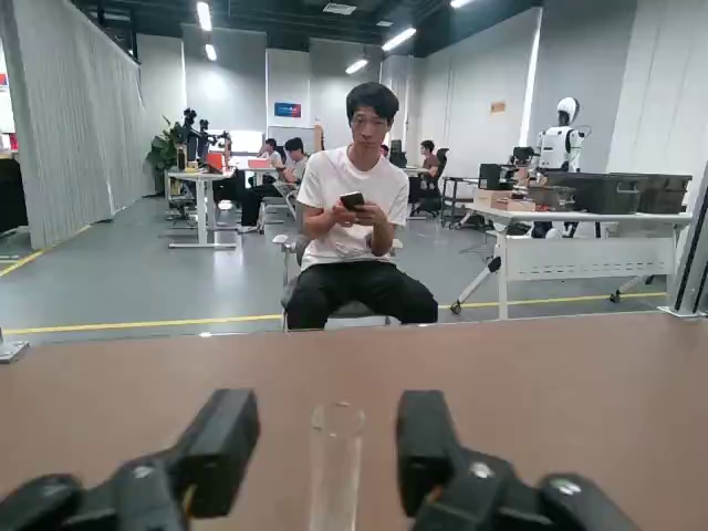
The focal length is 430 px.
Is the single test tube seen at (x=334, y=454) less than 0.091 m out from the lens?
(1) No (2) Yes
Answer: 1
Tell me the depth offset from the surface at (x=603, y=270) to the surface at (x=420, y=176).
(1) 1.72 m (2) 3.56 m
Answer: 2
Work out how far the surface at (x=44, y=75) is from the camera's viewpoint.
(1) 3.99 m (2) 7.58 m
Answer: 1
